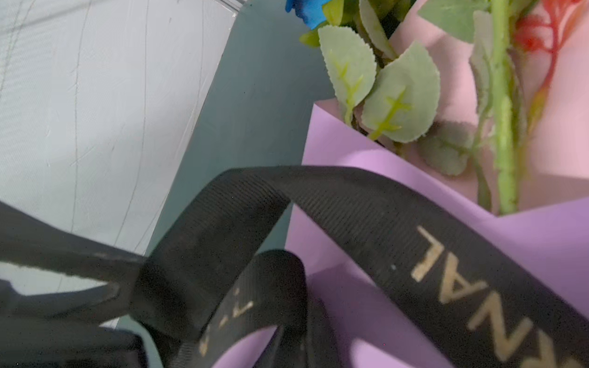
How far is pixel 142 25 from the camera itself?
538mm

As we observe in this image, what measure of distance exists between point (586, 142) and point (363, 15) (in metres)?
0.100

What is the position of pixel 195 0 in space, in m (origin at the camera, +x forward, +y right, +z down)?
(0.572, -0.189, -0.331)

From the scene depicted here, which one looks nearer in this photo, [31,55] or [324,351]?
[324,351]

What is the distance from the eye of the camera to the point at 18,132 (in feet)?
1.580

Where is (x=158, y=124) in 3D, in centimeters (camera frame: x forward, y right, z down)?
(56.9, -24.4, -10.3)

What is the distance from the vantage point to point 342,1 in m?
0.148

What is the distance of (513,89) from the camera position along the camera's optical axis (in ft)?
0.292

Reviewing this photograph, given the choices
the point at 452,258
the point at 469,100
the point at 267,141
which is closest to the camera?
the point at 452,258

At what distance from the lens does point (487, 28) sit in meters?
0.099

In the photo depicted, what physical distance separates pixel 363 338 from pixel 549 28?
0.331 feet

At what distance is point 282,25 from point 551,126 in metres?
0.314

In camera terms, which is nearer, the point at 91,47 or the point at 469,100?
the point at 469,100

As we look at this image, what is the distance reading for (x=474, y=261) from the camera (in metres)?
0.073

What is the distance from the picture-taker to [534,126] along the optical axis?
87mm

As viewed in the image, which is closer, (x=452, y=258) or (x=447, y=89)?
(x=452, y=258)

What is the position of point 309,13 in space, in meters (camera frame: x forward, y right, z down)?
(0.167, 0.009, -0.090)

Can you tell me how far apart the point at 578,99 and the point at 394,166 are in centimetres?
5.1

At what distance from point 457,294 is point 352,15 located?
0.128 meters

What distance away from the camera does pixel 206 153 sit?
1.414ft

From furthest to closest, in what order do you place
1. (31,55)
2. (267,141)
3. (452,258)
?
(31,55) → (267,141) → (452,258)

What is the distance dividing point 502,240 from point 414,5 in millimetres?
116

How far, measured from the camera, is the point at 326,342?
8.2 cm
